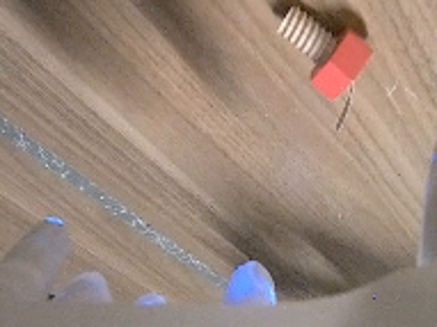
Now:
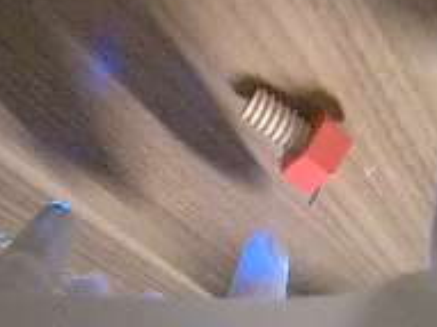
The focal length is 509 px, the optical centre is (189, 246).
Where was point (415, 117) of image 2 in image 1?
[430, 33]
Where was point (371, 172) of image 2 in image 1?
[392, 91]
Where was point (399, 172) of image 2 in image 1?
[417, 91]
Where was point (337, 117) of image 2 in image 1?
[361, 33]
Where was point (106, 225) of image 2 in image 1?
[154, 152]
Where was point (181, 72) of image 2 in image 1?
out of view
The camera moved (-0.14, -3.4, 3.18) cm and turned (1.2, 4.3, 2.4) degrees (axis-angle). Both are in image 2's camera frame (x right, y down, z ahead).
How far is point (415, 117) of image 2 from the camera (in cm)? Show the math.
In image 1: (430, 33)
Lens distortion: small, but non-square pixels can throw off triangulation
Estimated depth ≈ 16.6 cm
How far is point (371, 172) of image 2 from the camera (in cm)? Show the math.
In image 1: (392, 91)
Lens distortion: small, but non-square pixels can throw off triangulation
Estimated depth ≈ 19.3 cm
